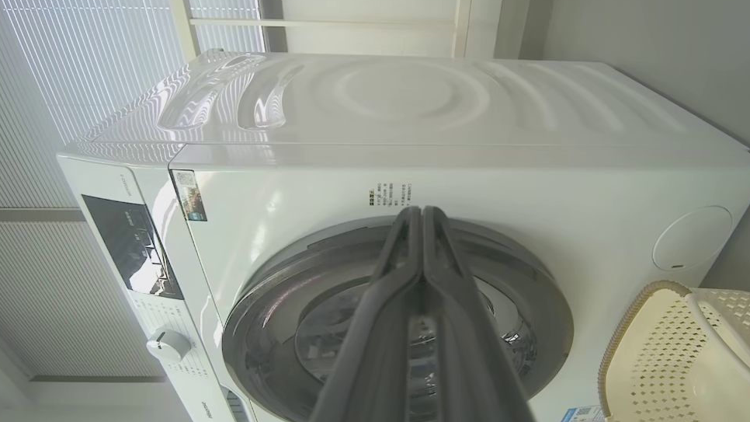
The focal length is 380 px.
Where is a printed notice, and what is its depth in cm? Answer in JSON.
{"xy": [390, 193], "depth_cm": 42.3}
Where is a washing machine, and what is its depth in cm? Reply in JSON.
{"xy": [244, 180], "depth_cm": 41.0}
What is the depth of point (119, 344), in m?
2.045
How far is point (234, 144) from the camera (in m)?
0.445
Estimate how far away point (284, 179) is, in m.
0.413
